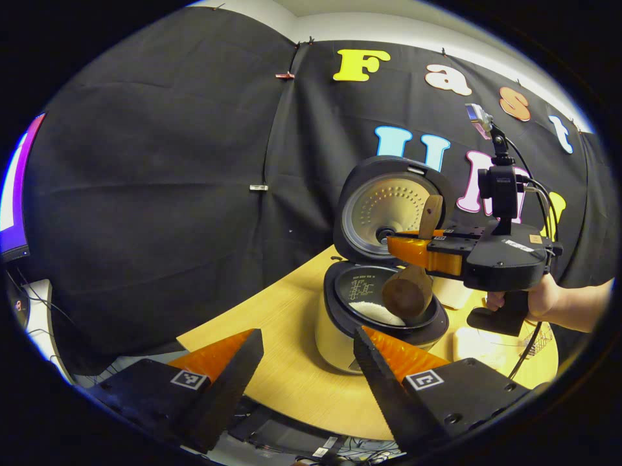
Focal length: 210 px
Operator: Is pixel x=236, y=262 in excess of 40 cm from the lens? True or false?
Robot: True
Operator: Find the open rice cooker. Give the pixel, then the depth in centimeters.
Robot: x=378, y=310, 42.2 cm
Operator: From where this photo was taken, how far away is pixel x=446, y=204?
Robot: 32.9 cm
